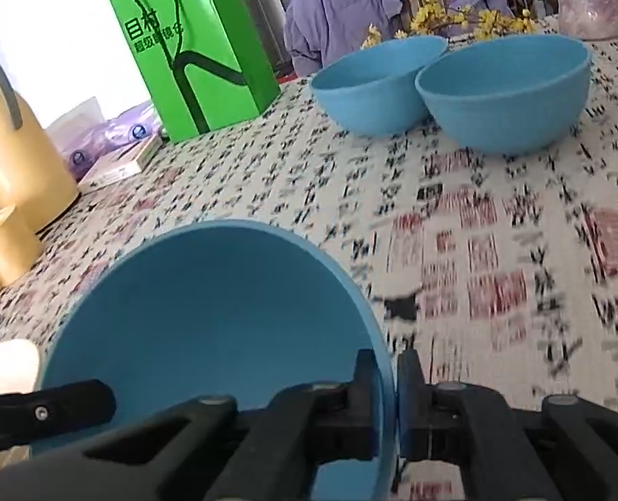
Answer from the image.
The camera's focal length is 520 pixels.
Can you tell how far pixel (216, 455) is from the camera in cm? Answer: 8.4
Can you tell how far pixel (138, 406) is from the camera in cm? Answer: 19.6
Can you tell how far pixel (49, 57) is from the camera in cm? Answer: 315.2
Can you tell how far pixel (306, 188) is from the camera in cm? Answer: 50.4
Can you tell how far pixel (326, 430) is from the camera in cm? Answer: 9.0
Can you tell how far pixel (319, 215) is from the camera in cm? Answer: 45.0
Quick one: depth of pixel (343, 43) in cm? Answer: 129.0
